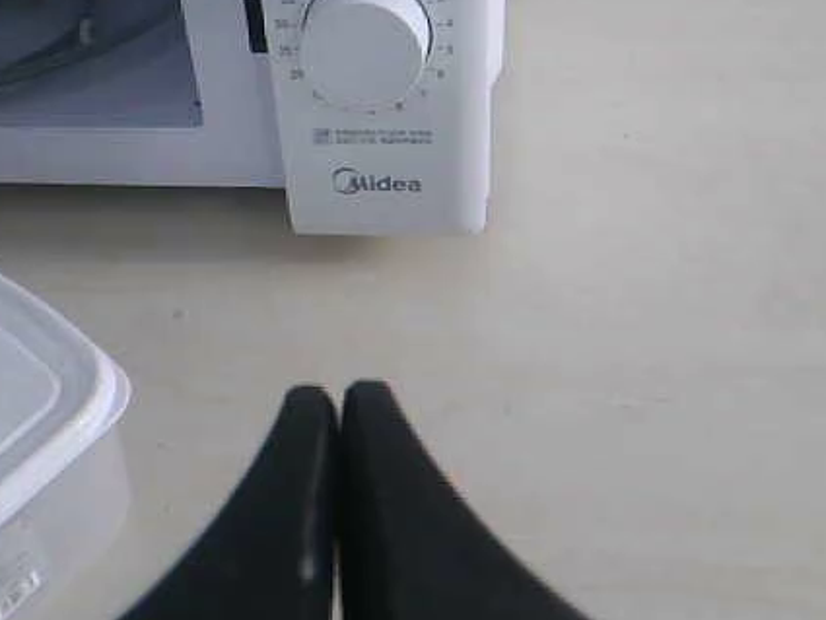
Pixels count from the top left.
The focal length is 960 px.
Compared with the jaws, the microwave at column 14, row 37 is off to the left.
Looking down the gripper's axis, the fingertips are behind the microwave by 37.2 cm.
